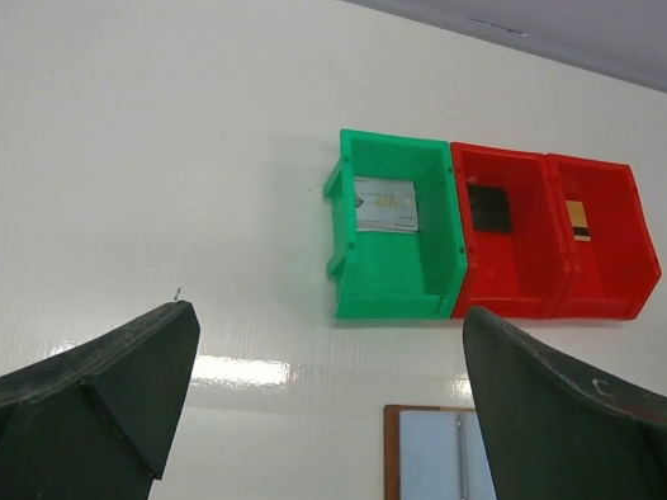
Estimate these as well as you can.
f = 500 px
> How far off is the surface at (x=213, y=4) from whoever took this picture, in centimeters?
60.4cm
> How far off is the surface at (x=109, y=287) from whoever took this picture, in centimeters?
45.6cm
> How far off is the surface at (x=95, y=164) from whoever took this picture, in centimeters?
49.5cm
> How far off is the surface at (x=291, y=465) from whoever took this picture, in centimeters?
44.1cm
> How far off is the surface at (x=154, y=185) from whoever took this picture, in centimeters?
50.2cm
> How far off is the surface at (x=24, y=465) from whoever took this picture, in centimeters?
7.1cm
